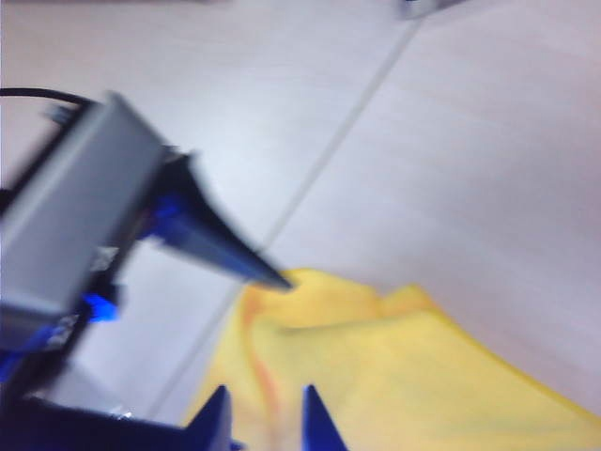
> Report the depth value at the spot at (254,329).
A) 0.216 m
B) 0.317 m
B) 0.317 m
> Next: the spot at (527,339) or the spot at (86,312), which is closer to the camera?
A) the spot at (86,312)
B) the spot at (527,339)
A) the spot at (86,312)
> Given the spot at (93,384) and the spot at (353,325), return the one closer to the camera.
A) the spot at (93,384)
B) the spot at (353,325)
B) the spot at (353,325)
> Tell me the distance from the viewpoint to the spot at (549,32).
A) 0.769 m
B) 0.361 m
B) 0.361 m
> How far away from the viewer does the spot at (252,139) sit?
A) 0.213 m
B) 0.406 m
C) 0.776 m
B) 0.406 m
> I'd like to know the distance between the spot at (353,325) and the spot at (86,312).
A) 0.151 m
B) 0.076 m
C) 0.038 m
A) 0.151 m
